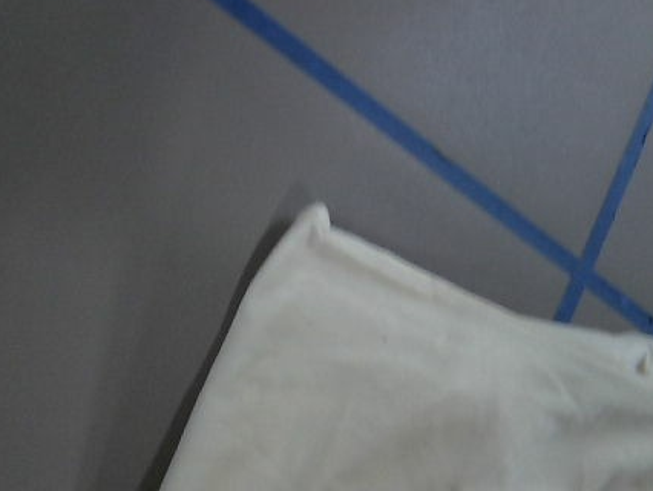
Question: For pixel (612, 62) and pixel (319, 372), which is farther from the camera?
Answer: Pixel (612, 62)

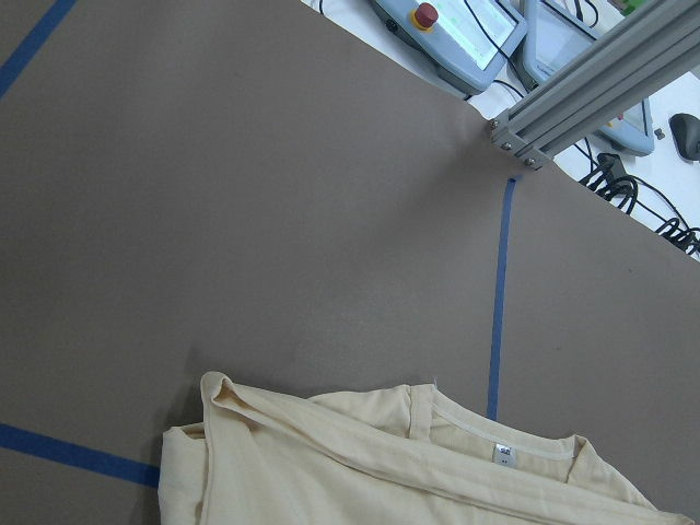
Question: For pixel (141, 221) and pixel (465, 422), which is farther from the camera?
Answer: Pixel (465, 422)

